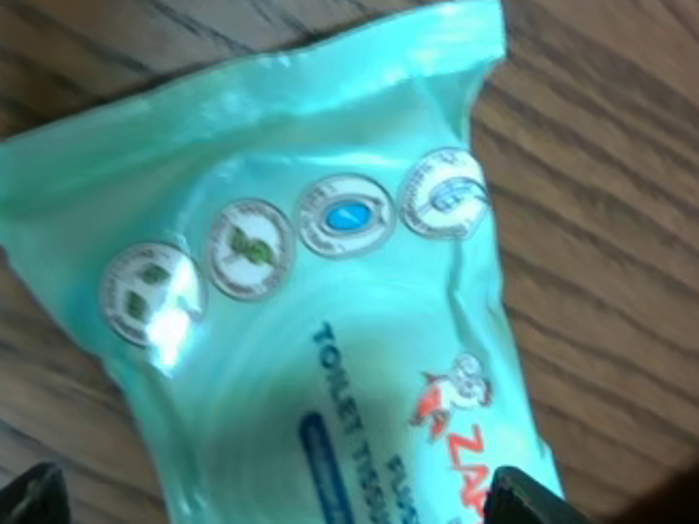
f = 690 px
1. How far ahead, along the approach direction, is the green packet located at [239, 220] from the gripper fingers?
2.8 cm
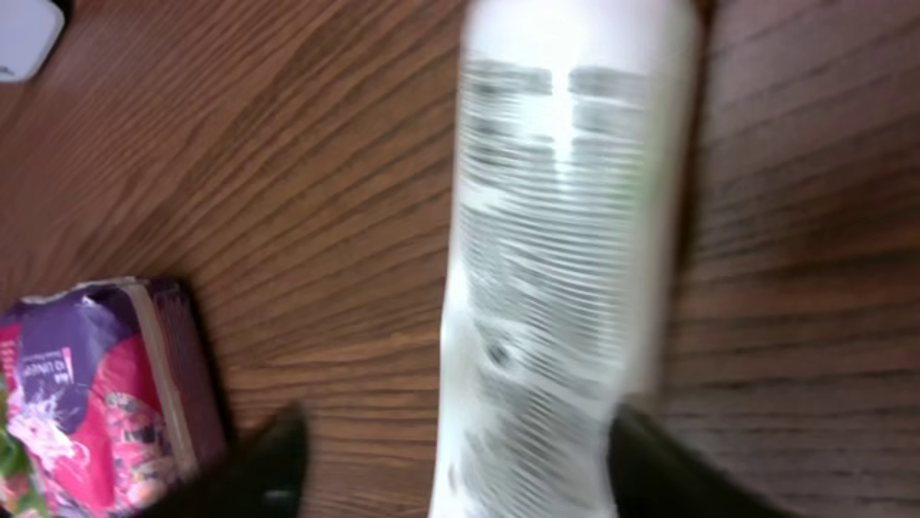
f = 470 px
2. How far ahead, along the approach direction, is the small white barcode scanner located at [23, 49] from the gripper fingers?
21.9 cm
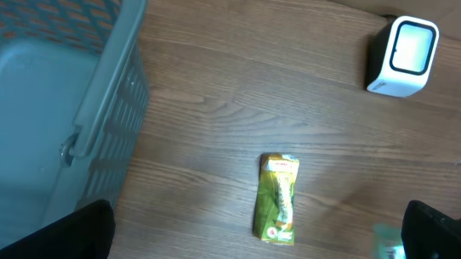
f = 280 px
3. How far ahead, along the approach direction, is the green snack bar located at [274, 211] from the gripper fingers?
24.3 cm
